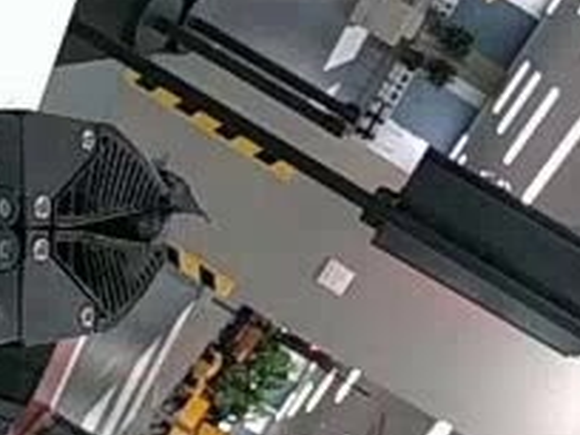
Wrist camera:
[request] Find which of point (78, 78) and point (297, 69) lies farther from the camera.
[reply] Point (297, 69).
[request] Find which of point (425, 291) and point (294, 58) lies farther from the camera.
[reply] Point (294, 58).
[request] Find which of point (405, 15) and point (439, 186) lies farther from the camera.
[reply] Point (405, 15).
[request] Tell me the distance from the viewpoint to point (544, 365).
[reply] Roughly 2.41 m.
